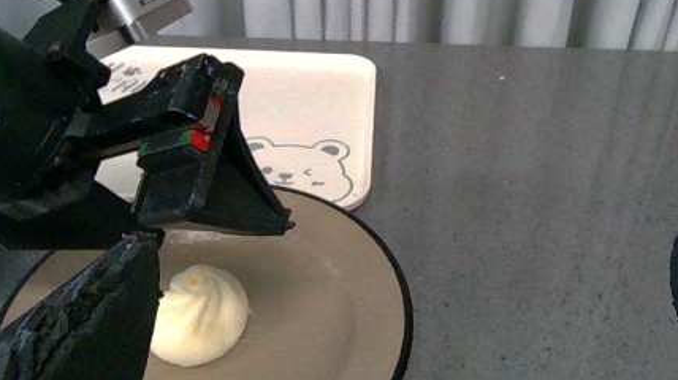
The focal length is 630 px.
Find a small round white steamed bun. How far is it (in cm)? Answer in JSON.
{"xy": [203, 303], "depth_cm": 33.6}
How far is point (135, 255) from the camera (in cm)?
9.2
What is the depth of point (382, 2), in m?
0.727
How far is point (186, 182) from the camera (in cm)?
23.5
